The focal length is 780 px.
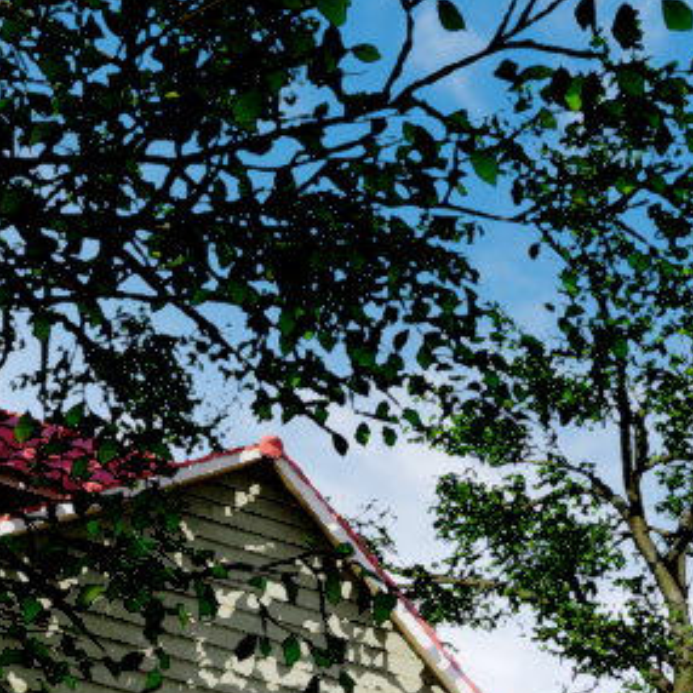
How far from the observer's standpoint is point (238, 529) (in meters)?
10.0

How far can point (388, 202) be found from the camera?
9.94 feet

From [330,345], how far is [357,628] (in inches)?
269

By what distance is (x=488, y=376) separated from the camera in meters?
3.74

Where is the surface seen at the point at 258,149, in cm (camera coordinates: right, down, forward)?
(-33, -72, 299)

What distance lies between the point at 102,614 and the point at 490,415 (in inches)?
273

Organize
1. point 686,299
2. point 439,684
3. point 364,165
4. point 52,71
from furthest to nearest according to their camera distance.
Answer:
point 686,299 → point 439,684 → point 364,165 → point 52,71

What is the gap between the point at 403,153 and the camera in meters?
3.13

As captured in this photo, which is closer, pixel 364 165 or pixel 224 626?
pixel 364 165

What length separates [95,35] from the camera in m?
2.58

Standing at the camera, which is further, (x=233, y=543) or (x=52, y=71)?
(x=233, y=543)

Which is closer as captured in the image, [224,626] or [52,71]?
[52,71]

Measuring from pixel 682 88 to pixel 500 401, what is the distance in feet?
5.28

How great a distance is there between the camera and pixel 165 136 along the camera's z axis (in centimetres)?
313

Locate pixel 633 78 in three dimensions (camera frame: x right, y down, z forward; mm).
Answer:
(794, -726, 2202)

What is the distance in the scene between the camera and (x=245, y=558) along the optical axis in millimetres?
9851

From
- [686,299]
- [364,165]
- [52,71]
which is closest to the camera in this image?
[52,71]

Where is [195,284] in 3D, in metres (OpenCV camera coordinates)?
(-0.64, -0.25, 3.35)

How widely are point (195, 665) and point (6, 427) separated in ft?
14.4

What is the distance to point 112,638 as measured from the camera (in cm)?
902

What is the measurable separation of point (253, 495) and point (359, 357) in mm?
7135

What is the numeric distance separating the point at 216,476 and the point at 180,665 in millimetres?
2440

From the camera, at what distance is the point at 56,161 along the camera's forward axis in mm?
3466
